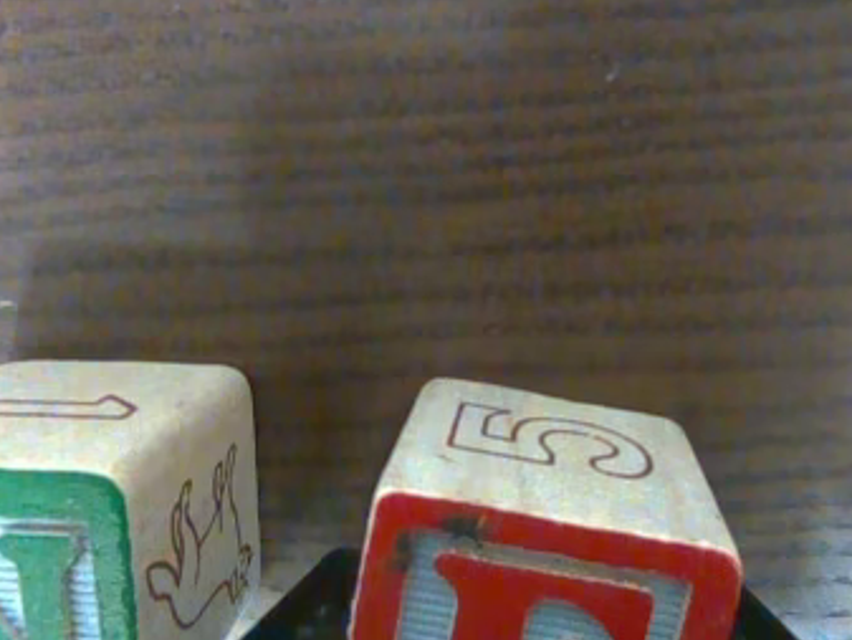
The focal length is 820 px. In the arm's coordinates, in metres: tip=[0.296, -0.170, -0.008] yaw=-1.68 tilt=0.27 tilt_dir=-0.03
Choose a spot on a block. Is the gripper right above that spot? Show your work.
Block: at (24, 537)
Where the gripper would land: (501, 597)
Offset right in the picture ≈ -0.037 m
Offset up in the picture ≈ 0.020 m
Picture right, in the arm's axes = (cos(yaw), sin(yaw)) = (cos(-1.68), sin(-1.68)) = (-0.109, -0.994)
Picture up, in the arm's axes = (-sin(yaw), cos(yaw)) = (0.994, -0.109)
Move = offset right × picture right + offset up × picture up = -0.037 × (-0.109, -0.994) + 0.020 × (0.994, -0.109) = (0.024, 0.035) m
Target = tip + move = (0.296, -0.170) + (0.024, 0.035) = (0.320, -0.135) m
Distance to move = √(0.024² + 0.035²) = 0.042 m
Lined up (within 0.02 m)? 0.042 ≥ 0.02, so no
